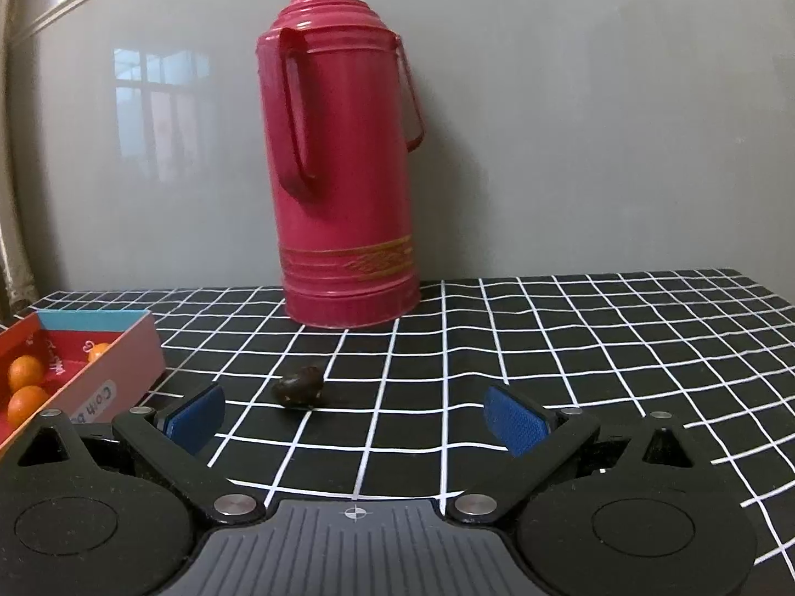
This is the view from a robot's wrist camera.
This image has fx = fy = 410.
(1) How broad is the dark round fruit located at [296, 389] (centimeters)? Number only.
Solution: 2.4
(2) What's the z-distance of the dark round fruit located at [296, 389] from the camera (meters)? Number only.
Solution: 0.264
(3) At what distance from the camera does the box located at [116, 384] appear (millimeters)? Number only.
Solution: 260
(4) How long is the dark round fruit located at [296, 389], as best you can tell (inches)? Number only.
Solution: 1.4
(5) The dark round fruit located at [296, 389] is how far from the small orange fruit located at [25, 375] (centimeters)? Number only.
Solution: 24.6
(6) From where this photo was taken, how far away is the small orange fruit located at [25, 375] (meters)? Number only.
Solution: 0.265
